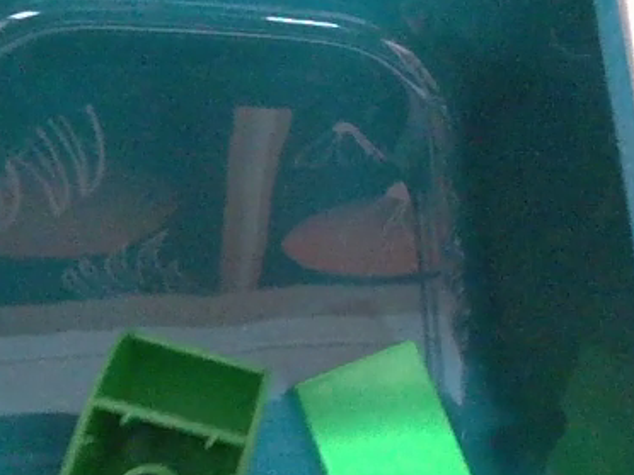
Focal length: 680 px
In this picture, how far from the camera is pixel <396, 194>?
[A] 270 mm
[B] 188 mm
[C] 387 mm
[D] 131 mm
[B]
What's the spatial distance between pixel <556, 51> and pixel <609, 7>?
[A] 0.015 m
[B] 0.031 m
[A]
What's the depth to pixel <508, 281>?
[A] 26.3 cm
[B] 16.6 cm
[B]
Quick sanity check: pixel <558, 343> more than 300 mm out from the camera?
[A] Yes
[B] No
[B]
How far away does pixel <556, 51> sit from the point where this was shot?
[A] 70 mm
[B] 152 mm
[B]
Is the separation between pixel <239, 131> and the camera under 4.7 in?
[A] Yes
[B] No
[B]
